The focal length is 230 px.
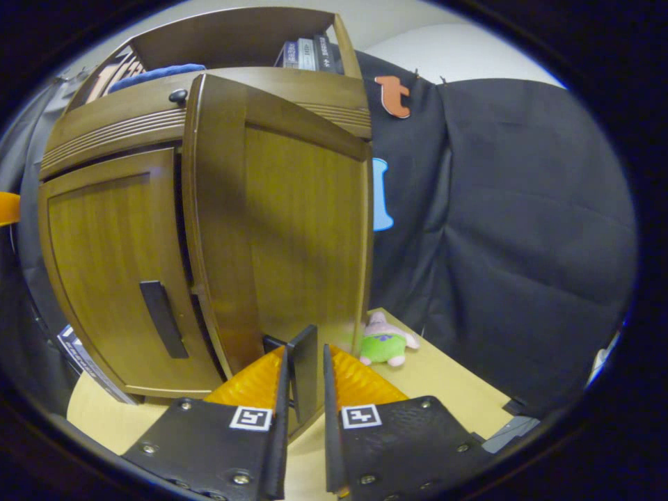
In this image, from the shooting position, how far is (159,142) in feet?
0.590

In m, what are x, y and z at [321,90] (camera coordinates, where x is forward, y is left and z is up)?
(0.250, 0.009, 0.269)

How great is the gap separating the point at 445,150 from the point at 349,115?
2.834 ft

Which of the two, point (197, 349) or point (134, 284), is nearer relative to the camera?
point (134, 284)

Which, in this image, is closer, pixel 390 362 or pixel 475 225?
pixel 390 362

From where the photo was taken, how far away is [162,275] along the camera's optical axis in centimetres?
22.2

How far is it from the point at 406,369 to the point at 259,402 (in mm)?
585

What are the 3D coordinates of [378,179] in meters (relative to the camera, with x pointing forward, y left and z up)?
(0.765, -0.168, 0.289)

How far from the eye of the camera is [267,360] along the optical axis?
0.382 ft

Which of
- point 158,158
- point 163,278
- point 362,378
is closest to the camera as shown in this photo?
point 362,378

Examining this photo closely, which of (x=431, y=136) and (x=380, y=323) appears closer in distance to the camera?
(x=380, y=323)

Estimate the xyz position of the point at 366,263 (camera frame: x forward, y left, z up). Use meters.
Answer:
(0.364, -0.054, -0.024)

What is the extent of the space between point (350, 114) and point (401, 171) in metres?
0.630

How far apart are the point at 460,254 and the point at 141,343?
3.617 feet

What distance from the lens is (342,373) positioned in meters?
0.106

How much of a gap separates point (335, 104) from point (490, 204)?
802 millimetres

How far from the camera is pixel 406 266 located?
3.090ft

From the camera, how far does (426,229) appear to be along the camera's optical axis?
0.936m

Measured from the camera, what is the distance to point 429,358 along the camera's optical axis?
21.31 inches

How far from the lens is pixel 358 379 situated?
0.098m

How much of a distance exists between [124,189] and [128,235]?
68 millimetres

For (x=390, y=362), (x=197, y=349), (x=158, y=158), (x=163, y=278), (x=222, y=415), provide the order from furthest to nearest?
(x=390, y=362), (x=197, y=349), (x=163, y=278), (x=158, y=158), (x=222, y=415)

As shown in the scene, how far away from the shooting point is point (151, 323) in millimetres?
225
